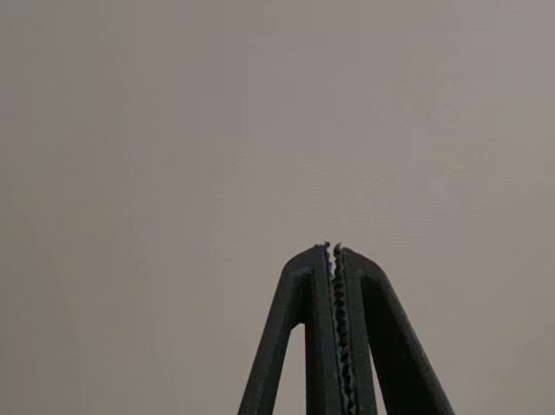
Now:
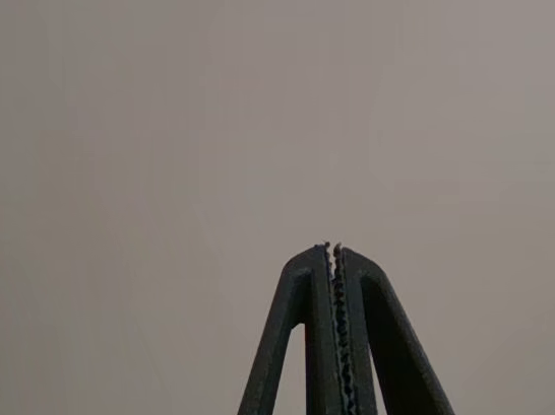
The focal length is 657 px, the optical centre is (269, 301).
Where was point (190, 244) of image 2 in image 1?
[223, 243]
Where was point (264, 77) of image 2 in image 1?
[303, 78]
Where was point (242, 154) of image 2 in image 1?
[278, 154]
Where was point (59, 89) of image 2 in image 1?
[97, 90]
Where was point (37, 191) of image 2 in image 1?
[71, 191]
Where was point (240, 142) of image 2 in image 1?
[276, 142]
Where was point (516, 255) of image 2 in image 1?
[547, 252]
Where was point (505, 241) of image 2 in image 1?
[537, 239]
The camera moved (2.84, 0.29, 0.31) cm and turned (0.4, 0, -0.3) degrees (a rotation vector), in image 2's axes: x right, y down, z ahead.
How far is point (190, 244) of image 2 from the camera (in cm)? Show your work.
In image 1: (223, 243)
Lens distortion: small
Corrected for the turn = (223, 243) rotated by (-0.4, 0, 0.3) degrees = (223, 247)
Parallax in x = 223 - 190 = 33 px
Pixels from centre = 223 - 269 = -46 px
Depth = (focal length * move right - pixels from centre * move ahead) / parallax = (657 * 2.84 - (-46) * 0.31) / 33 = (1865.88 - (-14.26)) / 33 = 1880.14 / 33 = 57.0 cm
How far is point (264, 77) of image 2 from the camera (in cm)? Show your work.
In image 1: (303, 78)
Lens distortion: small
Corrected for the turn = (303, 78) rotated by (-0.4, 0, 0.3) degrees = (304, 83)
Parallax in x = 304 - 264 = 40 px
Pixels from centre = 304 - 269 = 35 px
Depth = (focal length * move right - pixels from centre * move ahead) / parallax = (657 * 2.84 - 35 * 0.31) / 40 = (1865.88 - 10.85) / 40 = 1855.03 / 40 = 46.4 cm
